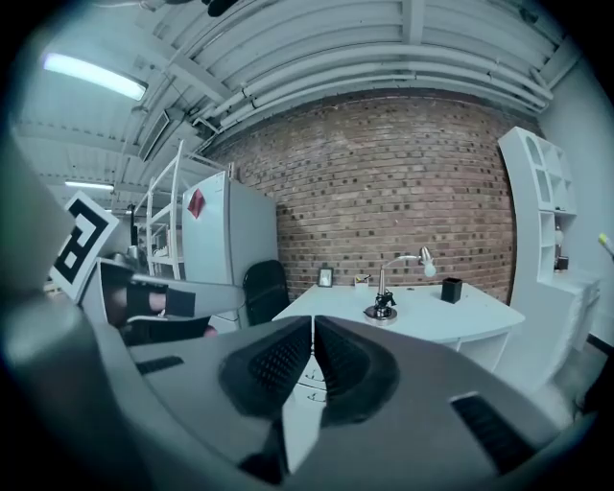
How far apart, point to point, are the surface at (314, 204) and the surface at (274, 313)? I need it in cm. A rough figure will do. About 90 cm, straight-line.
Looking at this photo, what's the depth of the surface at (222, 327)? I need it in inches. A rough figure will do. The depth is 29 in.
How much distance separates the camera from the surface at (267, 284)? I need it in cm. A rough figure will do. Somewhere near 96 cm.
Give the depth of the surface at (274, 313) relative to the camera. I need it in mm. That's 1008 mm.
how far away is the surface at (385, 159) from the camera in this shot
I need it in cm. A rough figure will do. Depth: 94 cm.
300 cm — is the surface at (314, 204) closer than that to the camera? yep
